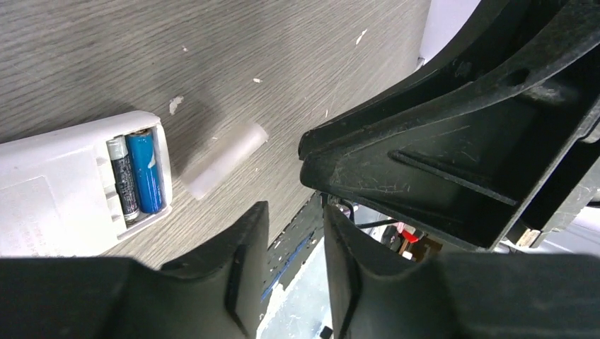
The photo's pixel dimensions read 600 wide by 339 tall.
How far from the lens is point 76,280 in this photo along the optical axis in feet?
0.107

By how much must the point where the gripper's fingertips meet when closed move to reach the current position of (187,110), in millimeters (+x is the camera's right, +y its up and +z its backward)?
(-57, 50, -13)

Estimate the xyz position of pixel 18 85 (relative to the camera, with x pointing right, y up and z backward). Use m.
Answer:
(-0.093, 0.028, -0.100)

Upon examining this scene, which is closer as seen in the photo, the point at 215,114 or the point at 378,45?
the point at 215,114

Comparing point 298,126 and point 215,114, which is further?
point 298,126

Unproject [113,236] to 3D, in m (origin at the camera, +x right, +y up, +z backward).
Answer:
(-0.081, -0.029, -0.131)

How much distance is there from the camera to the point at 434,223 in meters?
0.122

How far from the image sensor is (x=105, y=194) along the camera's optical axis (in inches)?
4.81

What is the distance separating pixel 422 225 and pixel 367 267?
63 millimetres

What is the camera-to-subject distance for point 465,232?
0.122 m

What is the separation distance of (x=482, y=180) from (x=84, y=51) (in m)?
0.159

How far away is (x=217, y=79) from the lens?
17.3 centimetres

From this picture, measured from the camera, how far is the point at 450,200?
124 mm

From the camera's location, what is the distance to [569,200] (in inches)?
4.33

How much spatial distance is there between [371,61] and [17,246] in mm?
363

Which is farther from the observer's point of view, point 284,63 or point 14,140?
point 284,63

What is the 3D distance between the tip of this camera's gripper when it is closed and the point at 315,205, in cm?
23.4

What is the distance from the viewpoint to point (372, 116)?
5.55 inches

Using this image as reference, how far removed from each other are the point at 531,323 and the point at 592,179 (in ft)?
0.366

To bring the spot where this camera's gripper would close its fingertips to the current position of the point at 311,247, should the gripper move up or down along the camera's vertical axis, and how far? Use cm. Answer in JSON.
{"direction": "down", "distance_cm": 8.8}

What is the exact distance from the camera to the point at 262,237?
0.405 feet

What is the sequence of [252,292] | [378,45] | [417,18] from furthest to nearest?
[417,18]
[378,45]
[252,292]

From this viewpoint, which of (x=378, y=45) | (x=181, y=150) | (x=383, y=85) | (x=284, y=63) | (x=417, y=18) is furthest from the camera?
(x=417, y=18)

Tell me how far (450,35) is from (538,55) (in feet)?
1.795

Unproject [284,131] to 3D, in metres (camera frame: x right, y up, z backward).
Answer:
(-0.013, 0.032, -0.257)

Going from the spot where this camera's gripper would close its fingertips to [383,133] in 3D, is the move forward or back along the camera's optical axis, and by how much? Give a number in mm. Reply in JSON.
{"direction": "back", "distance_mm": 40}
